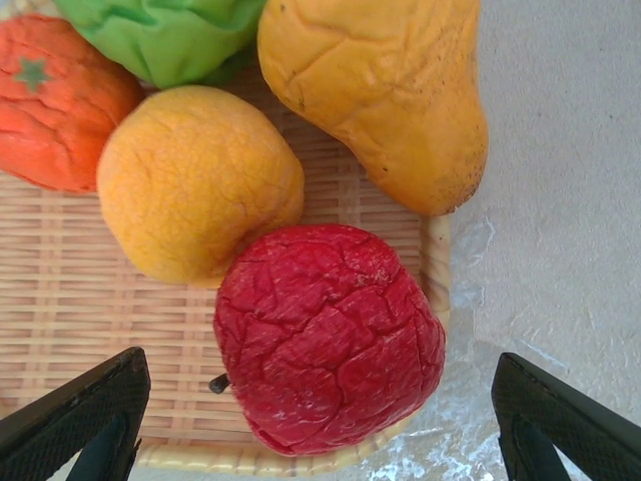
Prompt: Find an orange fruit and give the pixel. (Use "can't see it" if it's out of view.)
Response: (195, 184)

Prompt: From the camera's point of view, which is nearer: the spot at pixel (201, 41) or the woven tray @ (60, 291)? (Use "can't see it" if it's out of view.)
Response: the spot at pixel (201, 41)

